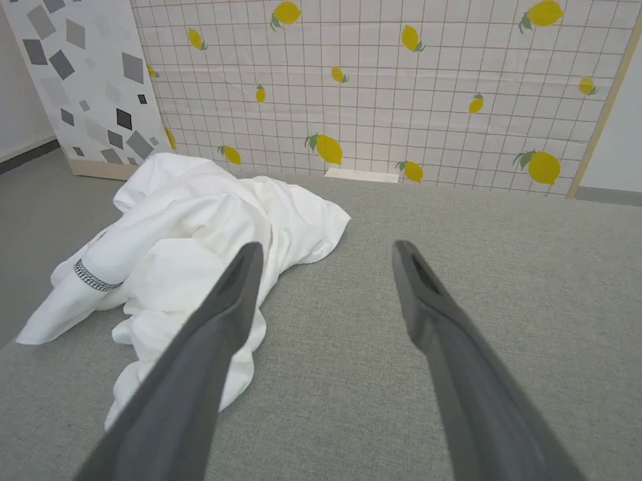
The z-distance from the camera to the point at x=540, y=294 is 285 mm.
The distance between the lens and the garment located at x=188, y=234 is 258 mm.
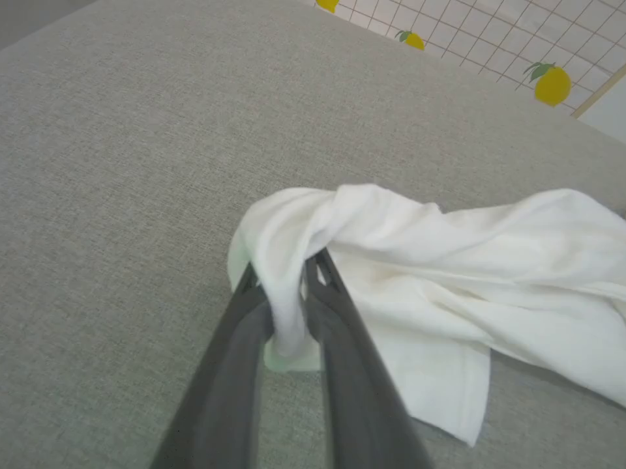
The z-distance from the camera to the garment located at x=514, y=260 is 175 mm.
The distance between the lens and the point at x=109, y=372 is 131 mm.
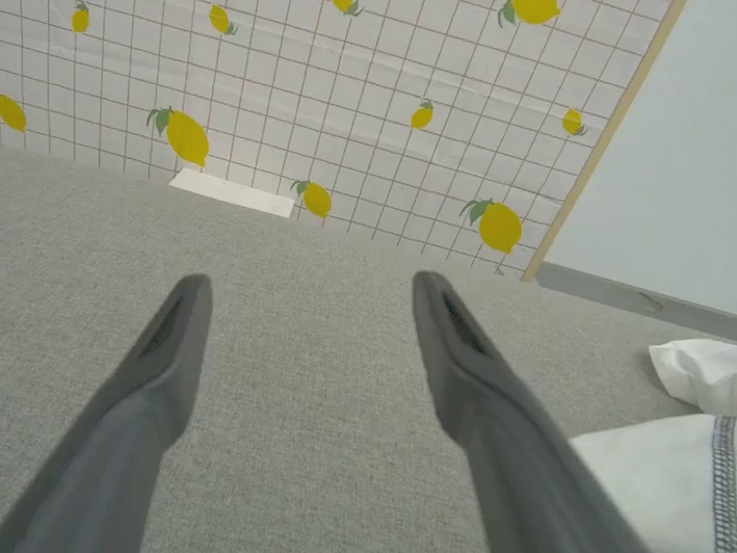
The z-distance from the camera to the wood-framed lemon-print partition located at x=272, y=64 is 809 mm.
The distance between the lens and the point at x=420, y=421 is 269 mm.
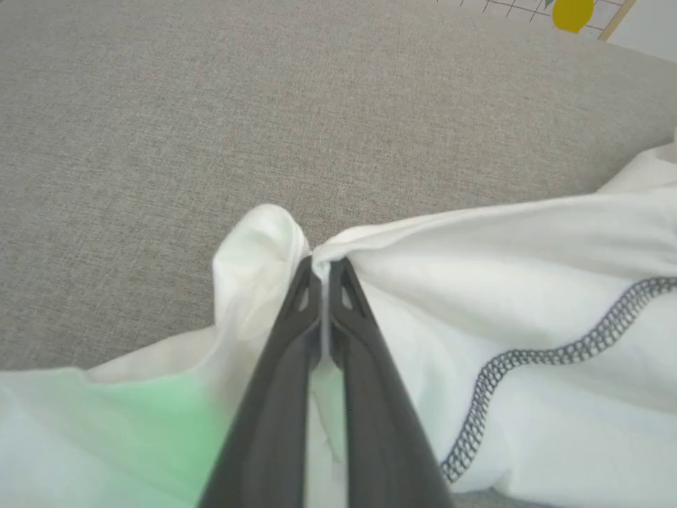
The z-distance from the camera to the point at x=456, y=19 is 266 mm.
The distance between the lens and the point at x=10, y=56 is 198 mm.
